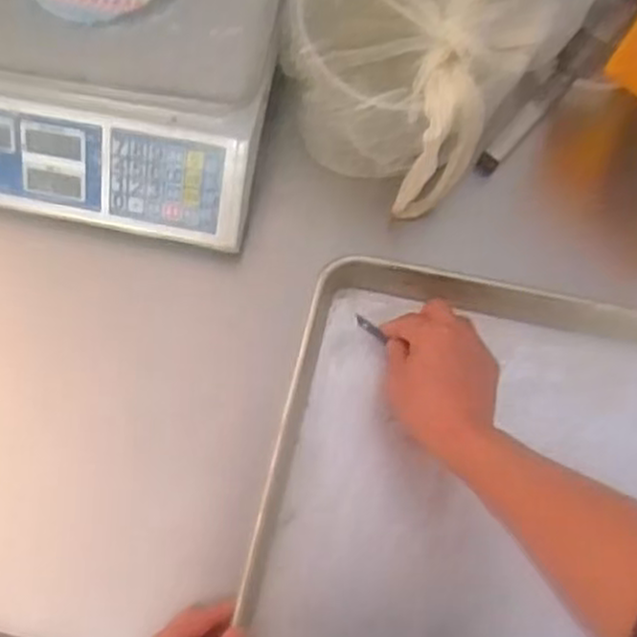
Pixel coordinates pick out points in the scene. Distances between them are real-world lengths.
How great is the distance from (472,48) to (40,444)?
0.607m

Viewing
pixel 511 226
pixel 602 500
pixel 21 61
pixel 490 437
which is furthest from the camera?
pixel 511 226

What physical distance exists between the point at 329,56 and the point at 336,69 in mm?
14

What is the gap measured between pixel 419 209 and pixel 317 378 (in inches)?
7.09

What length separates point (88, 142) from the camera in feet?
2.196

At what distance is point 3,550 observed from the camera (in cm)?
82.2

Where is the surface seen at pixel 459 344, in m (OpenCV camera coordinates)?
(0.108, 0.028, 0.598)

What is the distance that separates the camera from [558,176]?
840mm

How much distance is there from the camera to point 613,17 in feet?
2.524

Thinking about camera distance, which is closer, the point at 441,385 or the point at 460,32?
the point at 441,385

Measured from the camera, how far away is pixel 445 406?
571mm

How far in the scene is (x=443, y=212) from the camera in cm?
83.9

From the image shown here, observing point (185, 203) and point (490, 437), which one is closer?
point (490, 437)

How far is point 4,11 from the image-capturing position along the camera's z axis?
65.7cm

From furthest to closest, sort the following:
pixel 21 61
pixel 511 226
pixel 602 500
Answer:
pixel 511 226, pixel 21 61, pixel 602 500

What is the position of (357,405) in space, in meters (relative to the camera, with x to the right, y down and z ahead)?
(0.035, 0.088, 0.688)

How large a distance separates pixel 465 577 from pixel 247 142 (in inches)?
17.63

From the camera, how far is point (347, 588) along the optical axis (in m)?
0.656

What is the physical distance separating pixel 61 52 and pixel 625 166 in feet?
1.855

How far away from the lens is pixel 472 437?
55.1 centimetres

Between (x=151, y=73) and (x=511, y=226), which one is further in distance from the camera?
(x=511, y=226)

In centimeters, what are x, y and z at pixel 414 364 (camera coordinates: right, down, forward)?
(7.6, 4.4, 60.7)

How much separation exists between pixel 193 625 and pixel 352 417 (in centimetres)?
24.8
